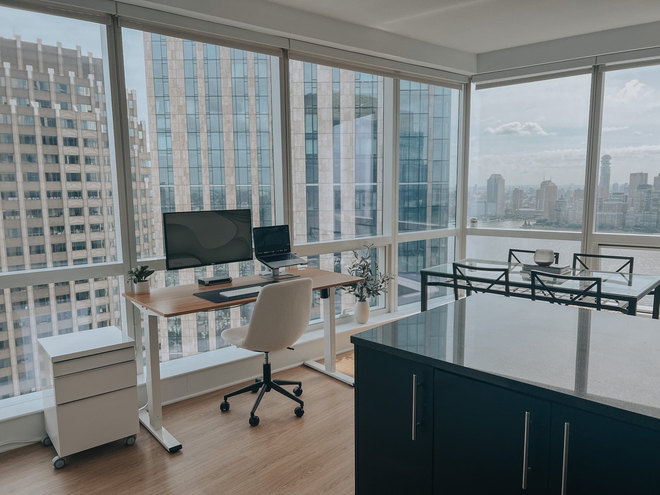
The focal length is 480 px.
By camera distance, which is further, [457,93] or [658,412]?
[457,93]

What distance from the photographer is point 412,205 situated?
5008 millimetres

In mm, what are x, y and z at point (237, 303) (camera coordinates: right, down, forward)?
(-546, 328, 2801)

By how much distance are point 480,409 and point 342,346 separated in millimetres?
2935

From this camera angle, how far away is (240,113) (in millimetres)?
3625

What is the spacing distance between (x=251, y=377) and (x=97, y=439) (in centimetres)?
121

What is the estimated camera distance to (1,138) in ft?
8.71

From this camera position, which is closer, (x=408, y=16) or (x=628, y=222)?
(x=408, y=16)

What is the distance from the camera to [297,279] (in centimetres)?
324

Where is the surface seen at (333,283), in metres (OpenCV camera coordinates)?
(0.03, 0.25, 3.32)

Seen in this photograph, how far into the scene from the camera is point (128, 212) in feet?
10.1

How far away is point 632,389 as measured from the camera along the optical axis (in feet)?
3.72

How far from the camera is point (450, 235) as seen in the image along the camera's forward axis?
536 cm

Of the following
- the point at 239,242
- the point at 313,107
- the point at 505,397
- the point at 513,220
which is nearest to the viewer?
the point at 505,397

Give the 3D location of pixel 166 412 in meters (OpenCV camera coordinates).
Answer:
(-1.07, 1.08, 3.10)

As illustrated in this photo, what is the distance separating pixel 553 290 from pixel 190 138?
2.80 metres

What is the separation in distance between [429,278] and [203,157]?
282 cm

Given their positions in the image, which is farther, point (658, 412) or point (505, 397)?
point (505, 397)

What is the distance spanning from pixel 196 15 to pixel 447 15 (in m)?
1.94

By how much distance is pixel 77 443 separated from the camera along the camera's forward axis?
2.52 metres

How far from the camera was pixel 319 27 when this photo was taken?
12.2 ft

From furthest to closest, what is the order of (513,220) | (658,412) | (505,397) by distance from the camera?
1. (513,220)
2. (505,397)
3. (658,412)

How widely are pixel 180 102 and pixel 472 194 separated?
3.40 m
